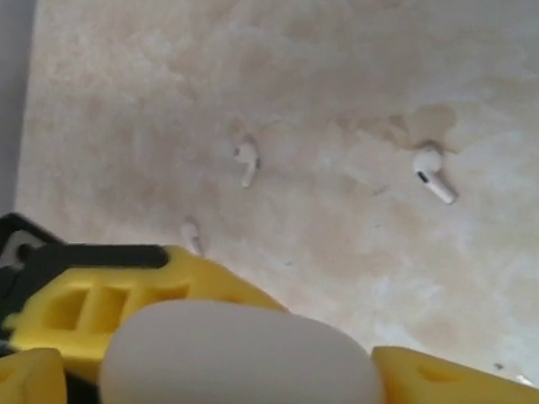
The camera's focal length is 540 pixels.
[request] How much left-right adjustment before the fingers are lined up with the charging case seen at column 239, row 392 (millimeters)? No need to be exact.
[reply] Close to 3 millimeters to the right.
